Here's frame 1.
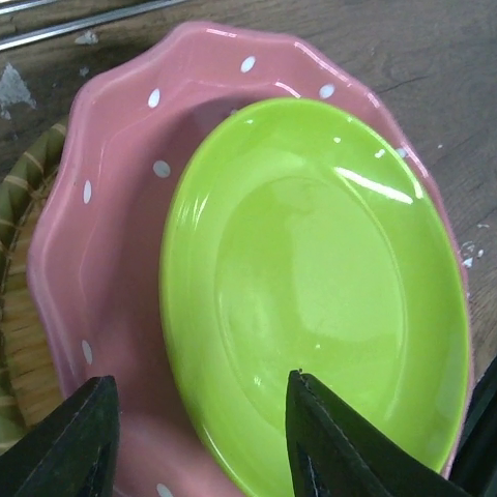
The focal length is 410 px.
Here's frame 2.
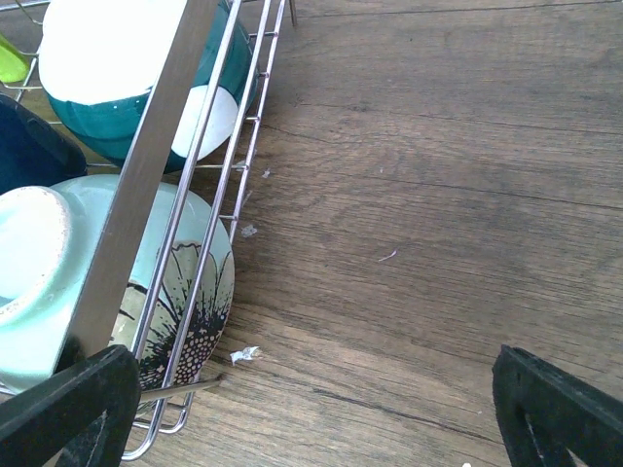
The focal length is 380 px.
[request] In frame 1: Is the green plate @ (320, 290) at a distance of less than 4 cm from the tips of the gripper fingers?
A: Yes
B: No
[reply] B
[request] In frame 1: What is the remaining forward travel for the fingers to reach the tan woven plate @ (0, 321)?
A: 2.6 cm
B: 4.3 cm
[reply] A
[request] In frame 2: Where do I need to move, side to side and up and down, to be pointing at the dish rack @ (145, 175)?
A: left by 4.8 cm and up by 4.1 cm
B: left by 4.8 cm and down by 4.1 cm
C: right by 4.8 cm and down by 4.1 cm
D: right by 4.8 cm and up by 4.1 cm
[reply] A
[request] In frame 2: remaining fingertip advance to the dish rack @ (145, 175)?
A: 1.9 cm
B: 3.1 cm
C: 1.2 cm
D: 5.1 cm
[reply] B
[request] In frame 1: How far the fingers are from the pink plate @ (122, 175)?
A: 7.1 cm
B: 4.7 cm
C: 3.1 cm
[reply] A
